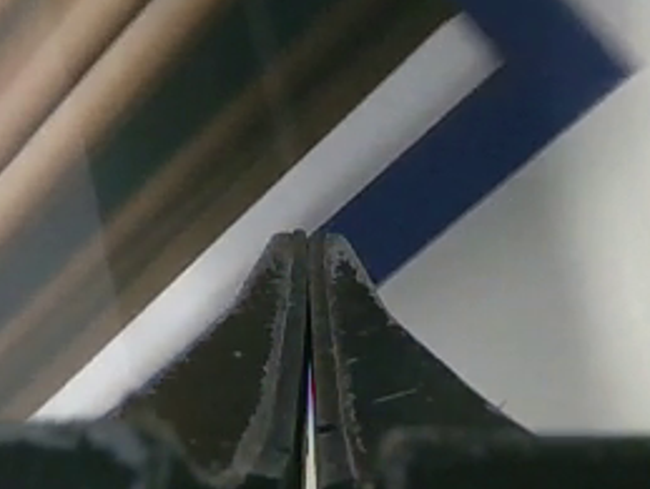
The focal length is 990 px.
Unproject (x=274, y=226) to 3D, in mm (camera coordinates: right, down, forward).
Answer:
(-15, -6, 288)

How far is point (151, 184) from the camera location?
302 mm

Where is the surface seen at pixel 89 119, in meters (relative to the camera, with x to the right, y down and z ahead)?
(-0.075, -0.041, 0.307)

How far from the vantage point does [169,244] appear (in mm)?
303

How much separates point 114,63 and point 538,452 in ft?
0.932

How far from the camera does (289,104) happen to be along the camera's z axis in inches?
10.97

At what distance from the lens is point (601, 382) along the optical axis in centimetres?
26.1

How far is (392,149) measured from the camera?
271 mm

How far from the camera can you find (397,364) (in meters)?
0.093

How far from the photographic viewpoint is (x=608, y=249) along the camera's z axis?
25.4 centimetres

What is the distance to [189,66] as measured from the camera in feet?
0.951

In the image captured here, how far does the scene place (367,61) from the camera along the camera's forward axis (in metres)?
0.267

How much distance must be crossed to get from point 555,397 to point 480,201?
0.056 meters

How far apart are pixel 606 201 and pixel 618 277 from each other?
0.065 ft

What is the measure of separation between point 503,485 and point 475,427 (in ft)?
0.154

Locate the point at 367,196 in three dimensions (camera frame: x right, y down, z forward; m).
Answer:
(0.012, -0.014, 0.275)
